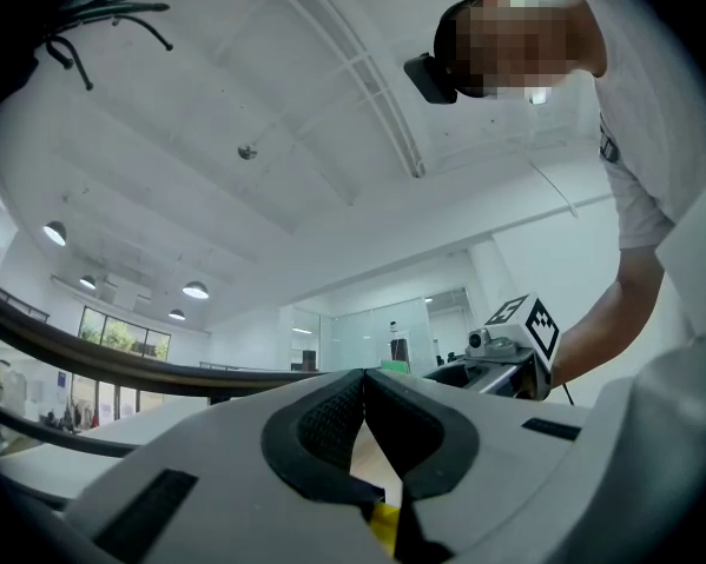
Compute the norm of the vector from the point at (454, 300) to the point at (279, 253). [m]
The distance is about 5.2 m.
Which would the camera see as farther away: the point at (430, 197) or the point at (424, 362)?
Farther: the point at (424, 362)
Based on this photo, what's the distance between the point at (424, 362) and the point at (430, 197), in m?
About 3.8 m, straight-line.
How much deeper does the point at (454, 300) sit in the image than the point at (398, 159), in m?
by 1.9 m
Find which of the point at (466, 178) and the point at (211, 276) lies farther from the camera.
That would be the point at (211, 276).
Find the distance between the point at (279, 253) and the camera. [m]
Looks like 4.6 m.
